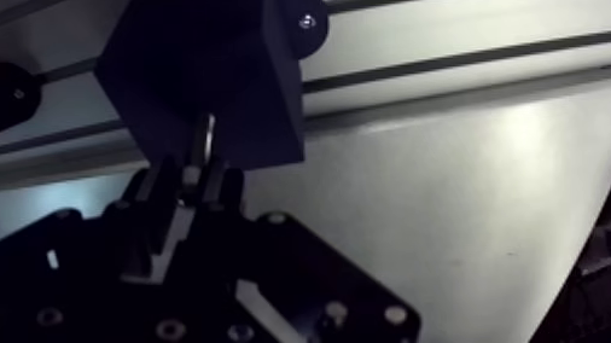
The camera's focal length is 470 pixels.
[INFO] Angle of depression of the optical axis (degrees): 44
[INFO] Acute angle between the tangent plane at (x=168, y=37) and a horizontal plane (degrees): 85
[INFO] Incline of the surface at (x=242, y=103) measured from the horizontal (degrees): 2
